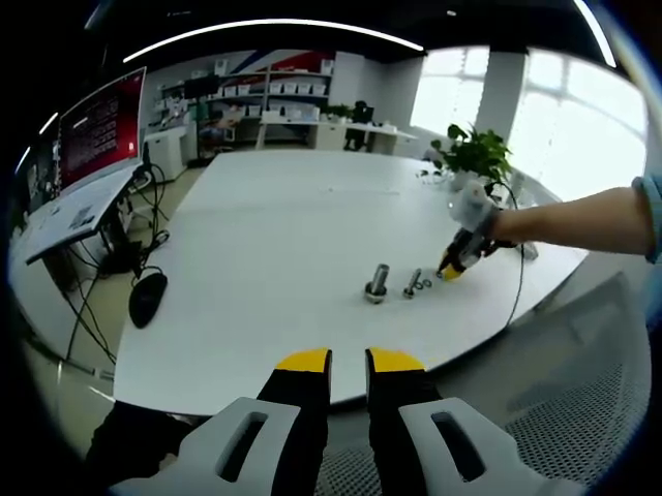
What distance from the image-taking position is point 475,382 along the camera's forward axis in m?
0.25

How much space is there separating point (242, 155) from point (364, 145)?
3.36 metres

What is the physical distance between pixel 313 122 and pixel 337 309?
294.9 centimetres

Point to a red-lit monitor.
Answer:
(100, 126)

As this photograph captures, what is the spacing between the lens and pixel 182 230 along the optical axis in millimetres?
429

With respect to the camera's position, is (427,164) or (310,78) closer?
(427,164)

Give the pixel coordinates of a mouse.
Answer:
[145, 296]

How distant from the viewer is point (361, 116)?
3210 mm

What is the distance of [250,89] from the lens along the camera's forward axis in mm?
3533

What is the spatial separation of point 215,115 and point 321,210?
5059 millimetres

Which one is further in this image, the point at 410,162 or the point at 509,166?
the point at 410,162

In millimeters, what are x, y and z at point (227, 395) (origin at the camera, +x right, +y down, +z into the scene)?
(-144, 176, 199)

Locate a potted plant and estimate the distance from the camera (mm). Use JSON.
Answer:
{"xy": [471, 155], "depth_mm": 806}

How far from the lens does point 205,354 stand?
233 mm

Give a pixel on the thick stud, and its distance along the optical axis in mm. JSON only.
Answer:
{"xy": [377, 282], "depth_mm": 337}

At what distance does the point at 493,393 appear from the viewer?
0.23 meters

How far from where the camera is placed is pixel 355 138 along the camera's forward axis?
369.0cm

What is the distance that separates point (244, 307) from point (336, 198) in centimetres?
43.9

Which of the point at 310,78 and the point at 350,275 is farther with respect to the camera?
the point at 310,78

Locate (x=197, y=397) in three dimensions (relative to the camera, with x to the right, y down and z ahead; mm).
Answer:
(-184, 182, 182)

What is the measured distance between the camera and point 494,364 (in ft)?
0.89
